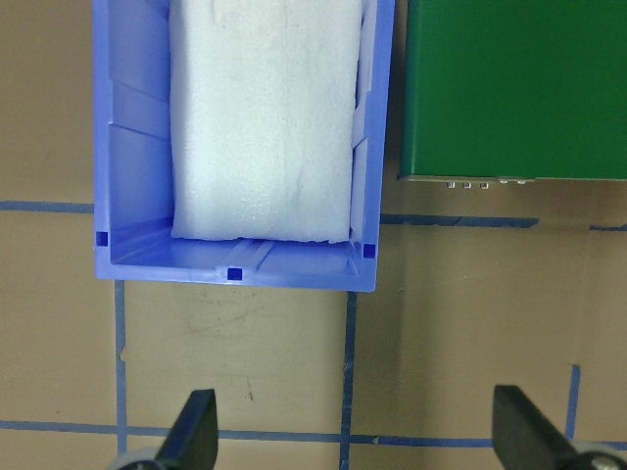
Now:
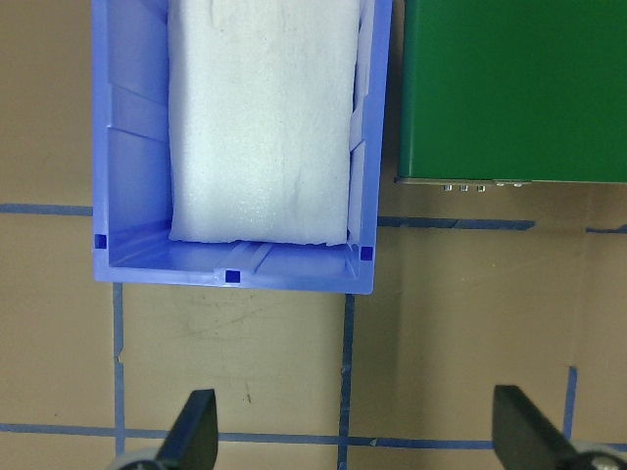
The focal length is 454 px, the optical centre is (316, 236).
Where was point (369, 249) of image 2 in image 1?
[372, 246]
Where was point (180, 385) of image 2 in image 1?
[182, 382]
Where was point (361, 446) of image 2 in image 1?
[363, 445]
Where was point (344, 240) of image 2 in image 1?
[346, 237]
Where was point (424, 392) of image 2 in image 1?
[426, 390]
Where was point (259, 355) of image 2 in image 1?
[260, 353]
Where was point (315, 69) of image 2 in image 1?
[318, 65]
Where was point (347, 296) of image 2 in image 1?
[349, 294]
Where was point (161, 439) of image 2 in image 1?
[162, 437]
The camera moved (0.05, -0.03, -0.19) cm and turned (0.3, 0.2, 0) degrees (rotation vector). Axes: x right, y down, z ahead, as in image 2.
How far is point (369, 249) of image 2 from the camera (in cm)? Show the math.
In image 1: (372, 246)
Lens distortion: small
Without the rotation = (372, 246) rotated by (-0.3, -0.2, 0) degrees = (370, 248)
Parallax in x = 370 − 369 = 1 px, too small to triangulate
Depth by eye ≈ 32.2 cm
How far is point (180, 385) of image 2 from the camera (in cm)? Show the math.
In image 1: (182, 382)
Lens distortion: small
Without the rotation = (182, 382) rotated by (-0.3, -0.2, 0) degrees = (180, 385)
Parallax in x = 180 − 180 = 0 px, too small to triangulate
Depth by eye ≈ 48.1 cm
